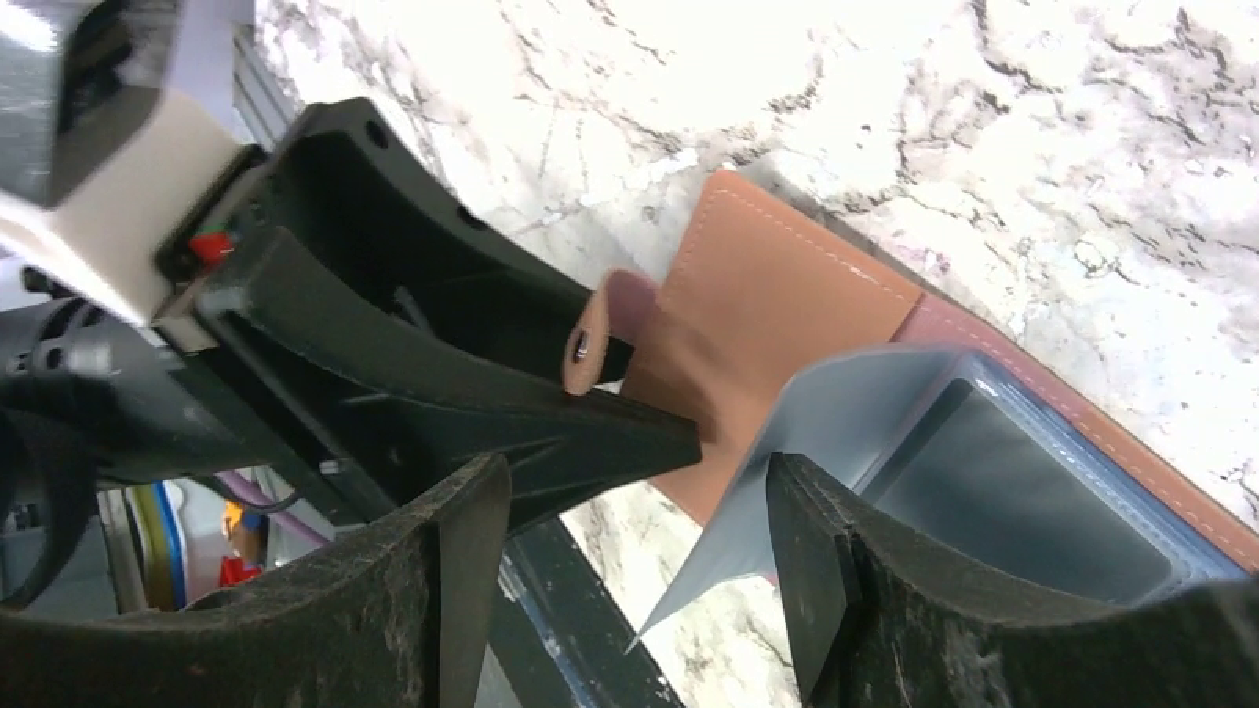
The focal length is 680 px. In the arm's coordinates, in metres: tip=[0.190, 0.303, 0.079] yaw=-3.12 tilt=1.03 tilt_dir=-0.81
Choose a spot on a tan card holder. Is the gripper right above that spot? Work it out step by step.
Tan card holder: pixel (774, 299)
Where the gripper would land: (776, 427)
Error right in the picture ≈ 0.000 m
Error up in the picture ≈ 0.034 m
Picture right, in the arm's axes = (cos(yaw), sin(yaw)) = (cos(-3.12), sin(-3.12)) = (-1.000, -0.022)
Picture up, in the arm's axes = (-sin(yaw), cos(yaw)) = (0.022, -1.000)
Move = error right · picture right + error up · picture up = 0.000 · (-1.000, -0.022) + 0.034 · (0.022, -1.000) = (0.001, -0.034) m
Target = tip + move = (0.190, 0.303) + (0.001, -0.034) = (0.191, 0.269) m
Length of the move = √(0.001² + (-0.034)²) = 0.034 m
Lined up (within 0.02 m)? 0.034 ≥ 0.02, so no
